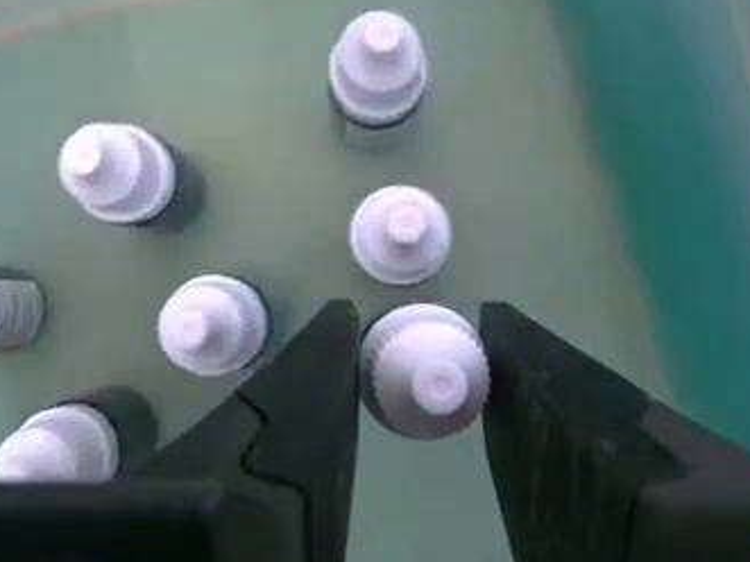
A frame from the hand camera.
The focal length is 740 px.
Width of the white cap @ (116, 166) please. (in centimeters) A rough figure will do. 2 cm
